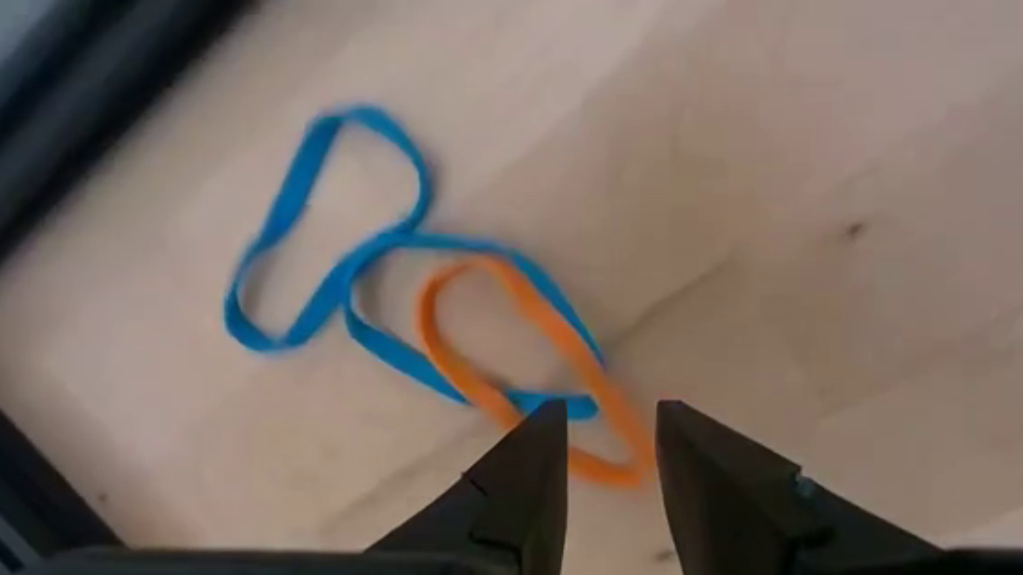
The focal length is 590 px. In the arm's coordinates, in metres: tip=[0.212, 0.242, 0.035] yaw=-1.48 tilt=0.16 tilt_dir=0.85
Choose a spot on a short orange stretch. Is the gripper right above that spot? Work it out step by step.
Short orange stretch: pixel (611, 473)
Where the gripper would land: (616, 376)
Error right in the picture ≈ 0.000 m
Error up in the picture ≈ -0.026 m
Picture right, in the arm's axes = (cos(yaw), sin(yaw)) = (cos(-1.48), sin(-1.48)) = (0.091, -0.996)
Picture up, in the arm's axes = (-sin(yaw), cos(yaw)) = (0.996, 0.091)
Move = error right · picture right + error up · picture up = 0.000 · (0.091, -0.996) + (-0.026) · (0.996, 0.091) = (-0.026, -0.002) m
Target = tip + move = (0.212, 0.242) + (-0.026, -0.002) = (0.186, 0.240) m
Length of the move = √((-0.026)² + (-0.002)²) = 0.026 m
Lined up (within 0.02 m)? 0.026 ≥ 0.02, so no
